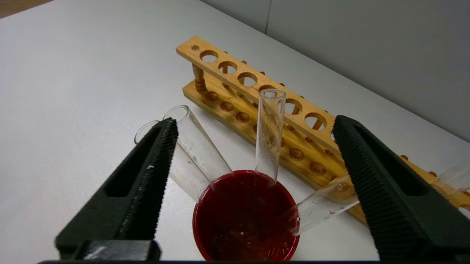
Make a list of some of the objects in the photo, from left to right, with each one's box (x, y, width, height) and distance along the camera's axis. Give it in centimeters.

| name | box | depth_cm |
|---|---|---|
| wooden test tube rack | [176, 36, 294, 173] | 36.0 |
| red cup | [193, 170, 106, 91] | 20.6 |
| clear glass test tube | [255, 89, 31, 96] | 15.2 |
| clear glass test tube | [276, 173, 83, 62] | 14.5 |

